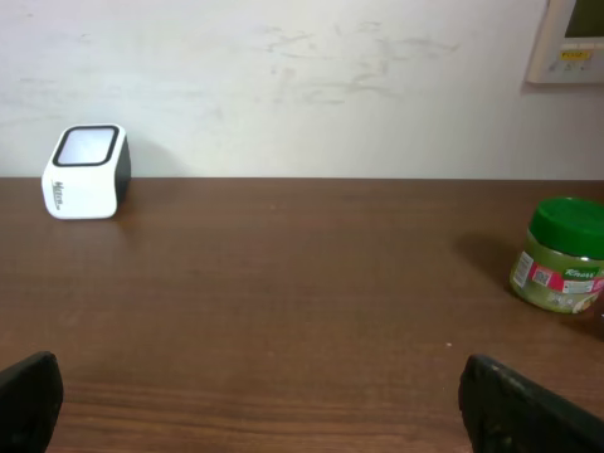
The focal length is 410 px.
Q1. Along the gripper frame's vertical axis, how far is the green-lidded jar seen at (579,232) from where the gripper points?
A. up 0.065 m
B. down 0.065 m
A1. B.

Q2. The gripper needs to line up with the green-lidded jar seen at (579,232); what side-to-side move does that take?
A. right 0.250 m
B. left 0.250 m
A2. A.

